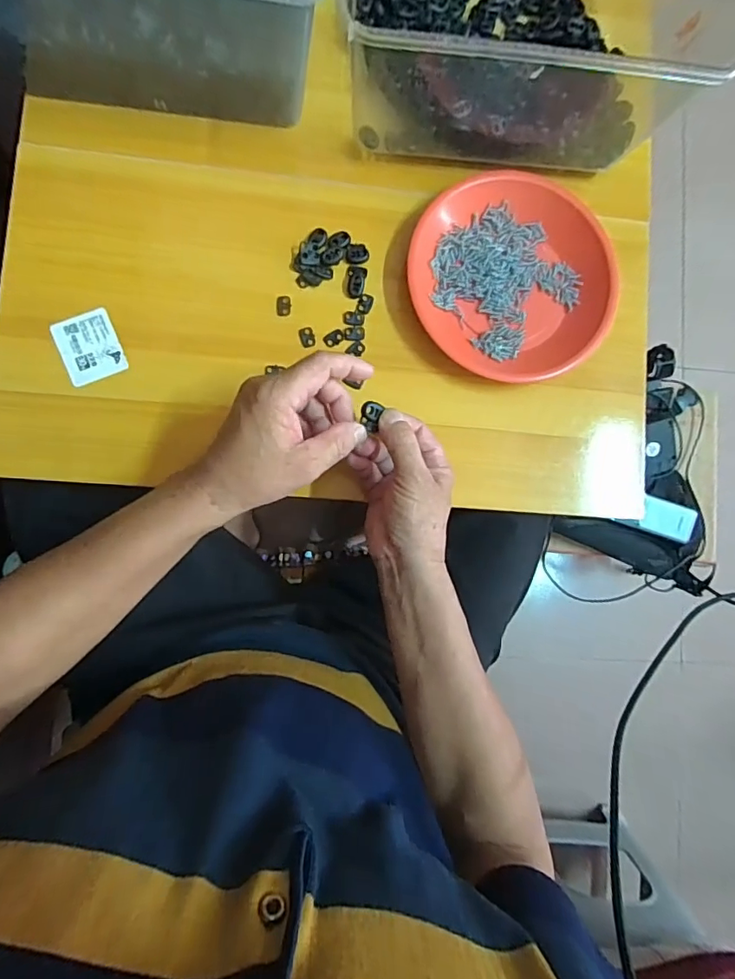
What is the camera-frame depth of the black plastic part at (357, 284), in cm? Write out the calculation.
Opposite edges: (357, 266), (356, 298)
Physical size parallel to the image plane ≈ 3.0 cm
Size in pixels = √((357 − 356)² + (298 − 266)²) = 32 px
Focal length ≈ 510 px
Depth = focal length × physical size / size in pixels = 510 × 3.0 / 32 = 47.8 cm
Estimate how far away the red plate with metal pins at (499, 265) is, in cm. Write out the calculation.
Opposite edges: (405, 274), (619, 274)
Physical size parallel to the image plane ≈ 19.8 cm
Size in pixels = 619 − 405 = 214 px
Depth = focal length × physical size / size in pixels = 510 × 19.8 / 214 = 47.2 cm
